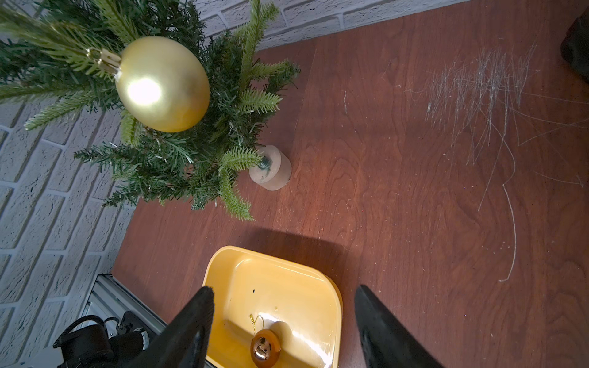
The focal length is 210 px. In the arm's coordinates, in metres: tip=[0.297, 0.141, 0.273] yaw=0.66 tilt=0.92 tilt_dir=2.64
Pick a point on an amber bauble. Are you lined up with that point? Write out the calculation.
Amber bauble: at (265, 347)
Where the gripper would land if lowered straight down: (365, 275)
Gap right in the picture ≈ -0.153 m
Gap up in the picture ≈ -0.099 m
Picture right, in the arm's axes = (cos(yaw), sin(yaw)) = (cos(0.66), sin(0.66)) = (0.790, 0.613)
Picture up, in the arm's axes = (-sin(yaw), cos(yaw)) = (-0.613, 0.790)
Move = gap right · picture right + gap up · picture up = -0.153 · (0.790, 0.613) + (-0.099) · (-0.613, 0.790) = (-0.060, -0.172) m
Target = tip + move = (0.297, 0.141) + (-0.060, -0.172) = (0.237, -0.031) m
Distance to move = √((-0.060)² + (-0.172)²) = 0.182 m
Lined up (within 0.02 m)? 0.182 ≥ 0.02, so no
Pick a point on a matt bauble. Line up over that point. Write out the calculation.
Matt bauble: at (160, 84)
Where the gripper would land if lowered straight down: (365, 275)
Gap right in the picture ≈ -0.064 m
Gap up in the picture ≈ 0.108 m
Picture right, in the arm's axes = (cos(yaw), sin(yaw)) = (cos(0.66), sin(0.66)) = (0.790, 0.613)
Picture up, in the arm's axes = (-sin(yaw), cos(yaw)) = (-0.613, 0.790)
Move = gap right · picture right + gap up · picture up = -0.064 · (0.790, 0.613) + 0.108 · (-0.613, 0.790) = (-0.117, 0.046) m
Target = tip + move = (0.297, 0.141) + (-0.117, 0.046) = (0.180, 0.187) m
Distance to move = √((-0.117)² + 0.046²) = 0.126 m
Already lined up (within 0.02 m)? 0.126 ≥ 0.02, so no
